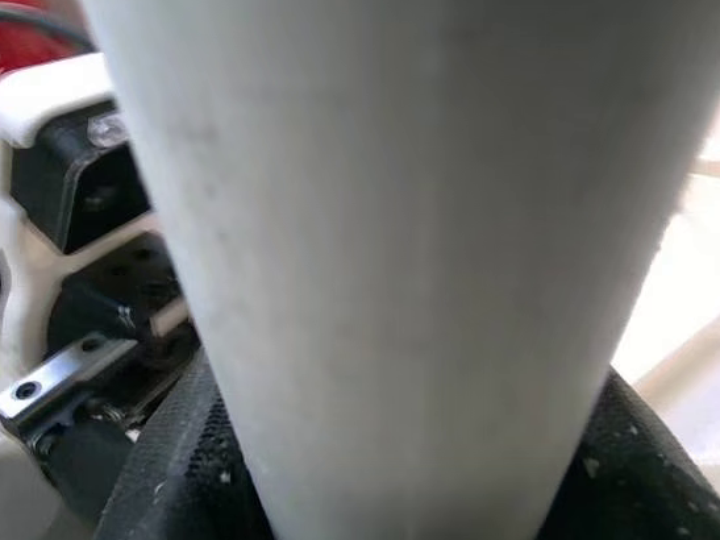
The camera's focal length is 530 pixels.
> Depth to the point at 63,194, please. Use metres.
0.123 m
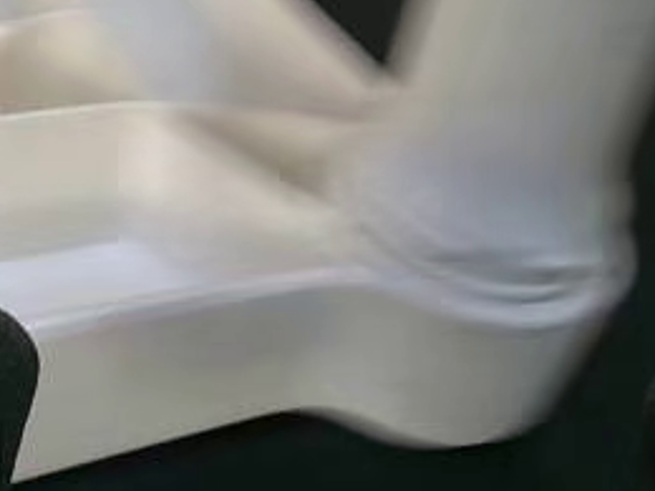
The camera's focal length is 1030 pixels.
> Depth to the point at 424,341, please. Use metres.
0.202 m
